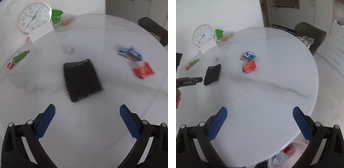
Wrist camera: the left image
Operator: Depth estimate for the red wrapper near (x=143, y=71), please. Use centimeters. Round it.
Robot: Approximately 22 cm.
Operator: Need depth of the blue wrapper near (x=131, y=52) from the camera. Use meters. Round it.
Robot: Approximately 0.24 m.
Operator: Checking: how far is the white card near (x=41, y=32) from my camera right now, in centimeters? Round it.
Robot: That's 42 cm.
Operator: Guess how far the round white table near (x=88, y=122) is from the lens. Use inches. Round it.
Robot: The depth is 8 in.
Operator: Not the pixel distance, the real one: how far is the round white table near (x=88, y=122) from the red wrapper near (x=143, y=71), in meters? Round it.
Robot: It comes to 0.24 m.
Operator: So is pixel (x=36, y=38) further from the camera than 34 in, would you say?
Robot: No
